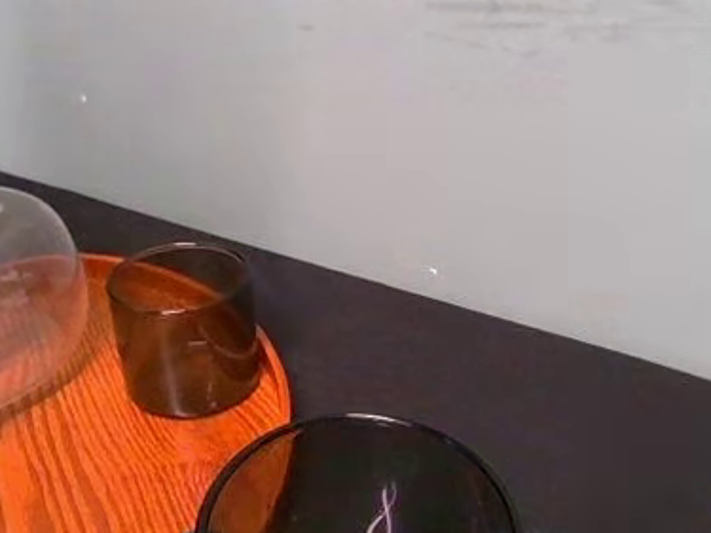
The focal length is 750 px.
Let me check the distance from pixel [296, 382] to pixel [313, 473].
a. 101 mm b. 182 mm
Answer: b
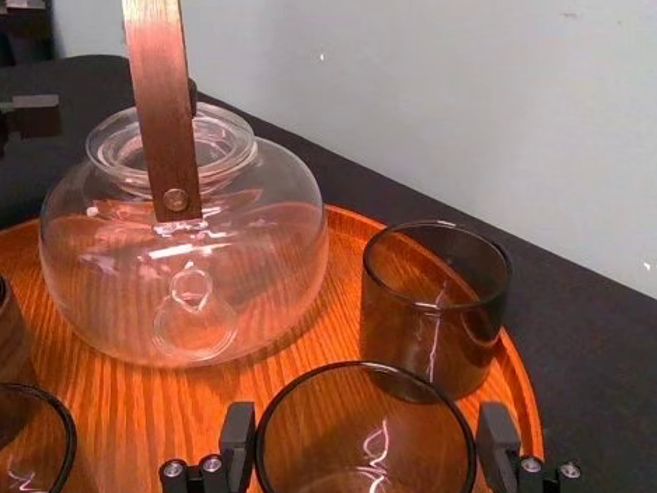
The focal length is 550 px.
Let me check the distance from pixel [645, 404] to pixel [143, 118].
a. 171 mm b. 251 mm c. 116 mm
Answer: b
